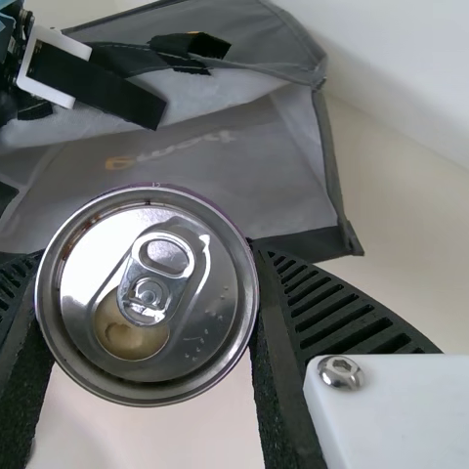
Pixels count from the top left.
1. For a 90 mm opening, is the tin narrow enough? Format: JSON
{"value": true}
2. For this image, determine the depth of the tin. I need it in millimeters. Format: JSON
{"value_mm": 92}
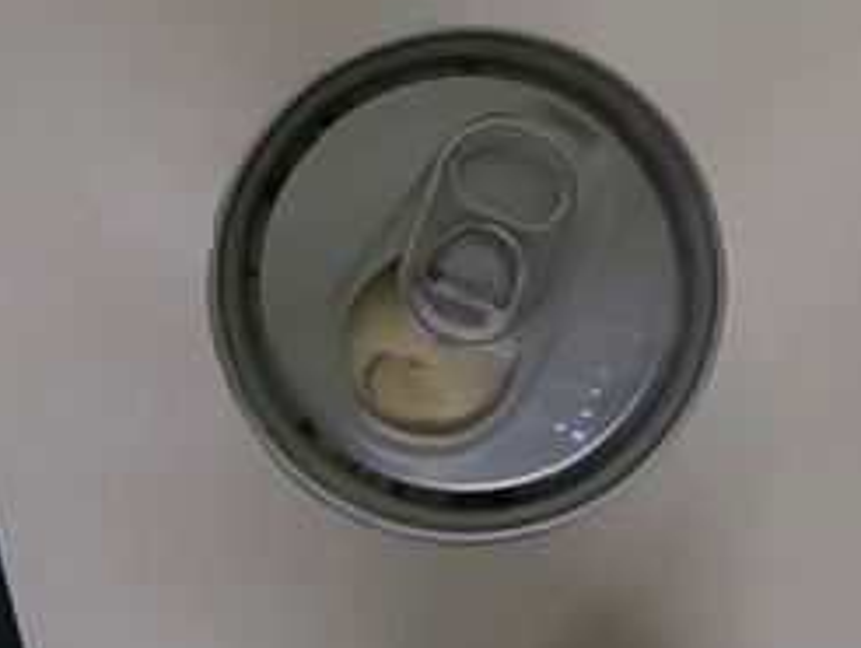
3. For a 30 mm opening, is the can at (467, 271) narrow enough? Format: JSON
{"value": false}
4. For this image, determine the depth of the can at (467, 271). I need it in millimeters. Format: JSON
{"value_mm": 146}
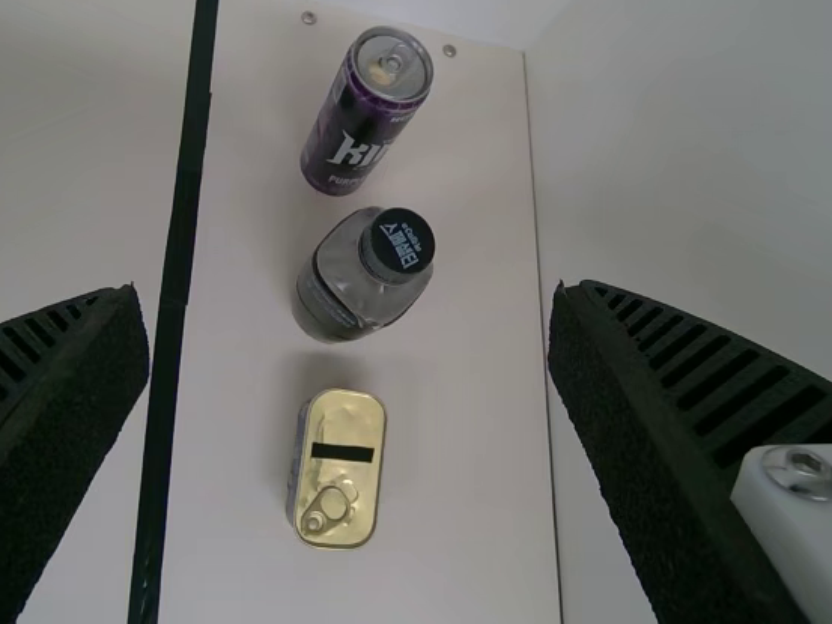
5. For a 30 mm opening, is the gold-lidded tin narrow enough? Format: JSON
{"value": false}
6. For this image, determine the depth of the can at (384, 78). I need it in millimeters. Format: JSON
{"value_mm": 365}
